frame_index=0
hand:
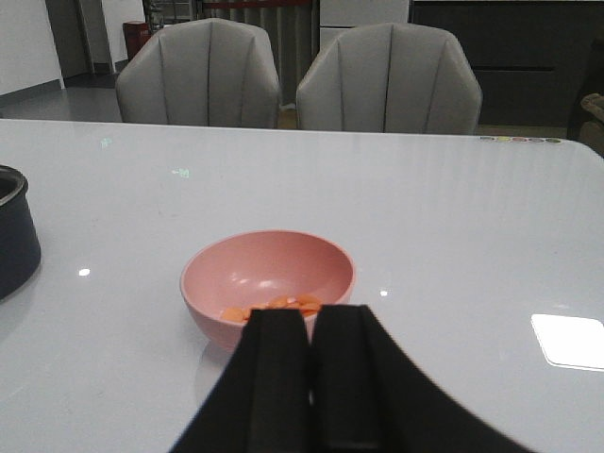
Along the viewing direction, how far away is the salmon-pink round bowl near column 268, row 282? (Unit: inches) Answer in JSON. {"result_in": 16.9}
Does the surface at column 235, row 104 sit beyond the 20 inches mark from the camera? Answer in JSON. {"result": true}
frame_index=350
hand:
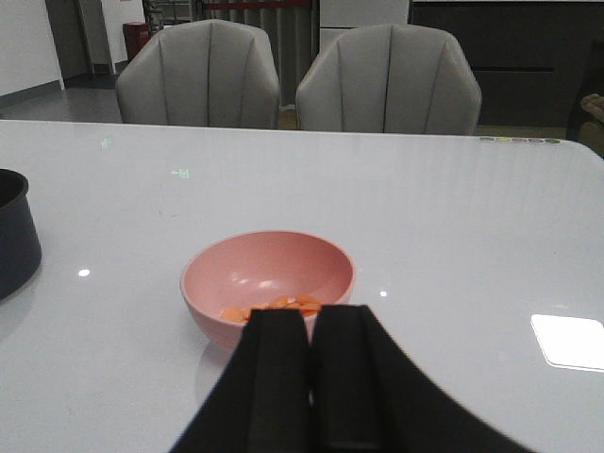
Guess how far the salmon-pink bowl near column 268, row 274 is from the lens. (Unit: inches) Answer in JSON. {"result_in": 17.0}
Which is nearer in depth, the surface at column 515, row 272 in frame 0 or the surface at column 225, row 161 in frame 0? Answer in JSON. {"result": "surface at column 515, row 272 in frame 0"}
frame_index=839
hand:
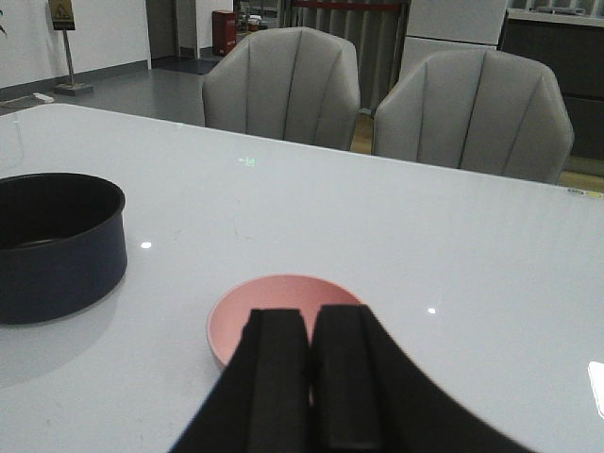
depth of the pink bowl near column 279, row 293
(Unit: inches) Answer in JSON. {"result_in": 17.2}
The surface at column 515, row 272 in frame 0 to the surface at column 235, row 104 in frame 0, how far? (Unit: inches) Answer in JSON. {"result_in": 41.1}
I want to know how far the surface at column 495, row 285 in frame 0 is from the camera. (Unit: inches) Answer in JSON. {"result_in": 17.4}
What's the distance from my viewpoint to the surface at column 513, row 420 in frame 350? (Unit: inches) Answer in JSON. {"result_in": 12.1}
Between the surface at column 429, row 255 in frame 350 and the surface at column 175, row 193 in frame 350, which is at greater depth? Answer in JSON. {"result": "surface at column 175, row 193 in frame 350"}
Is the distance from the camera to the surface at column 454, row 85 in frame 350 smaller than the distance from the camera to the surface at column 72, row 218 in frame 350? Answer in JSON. {"result": false}
